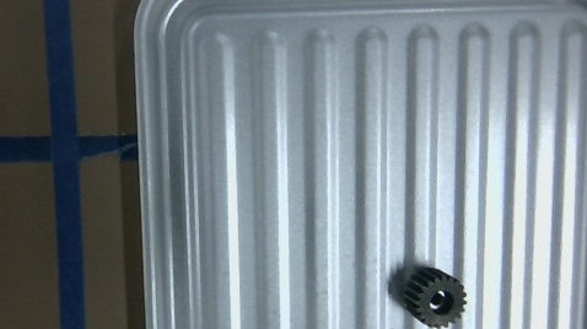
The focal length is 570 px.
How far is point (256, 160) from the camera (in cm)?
22.3
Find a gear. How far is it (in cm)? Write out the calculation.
Position in the image: (432, 295)
Opposite edges: (422, 321), (445, 273)
Size in pixels = sqrt((445 - 422)^2 + (321 - 273)^2) = 53 px
Physical size: about 2.0 cm
Distance = focal length * physical size / size in pixels = 570 * 2.0 / 53 = 21.5 cm
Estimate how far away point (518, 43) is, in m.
0.222
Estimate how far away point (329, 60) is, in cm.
22.0
